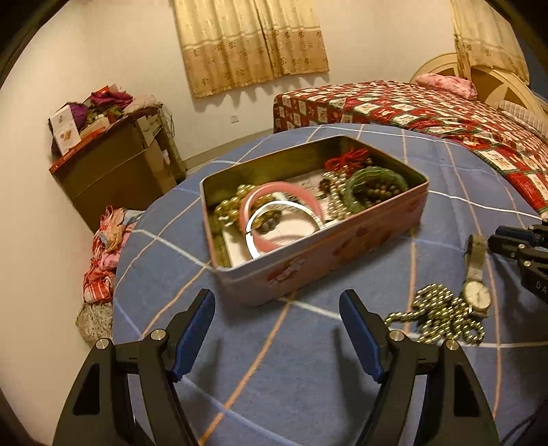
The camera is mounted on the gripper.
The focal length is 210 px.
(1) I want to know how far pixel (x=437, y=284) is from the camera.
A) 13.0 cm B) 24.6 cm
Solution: A)
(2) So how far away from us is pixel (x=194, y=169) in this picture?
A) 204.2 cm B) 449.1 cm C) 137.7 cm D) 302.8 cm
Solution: A)
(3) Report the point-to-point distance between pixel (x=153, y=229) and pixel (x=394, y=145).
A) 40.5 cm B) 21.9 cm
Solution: A)
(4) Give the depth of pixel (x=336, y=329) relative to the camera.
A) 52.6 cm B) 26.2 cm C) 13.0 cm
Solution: C)
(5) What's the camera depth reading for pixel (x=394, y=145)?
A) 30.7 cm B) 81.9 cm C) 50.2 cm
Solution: A)
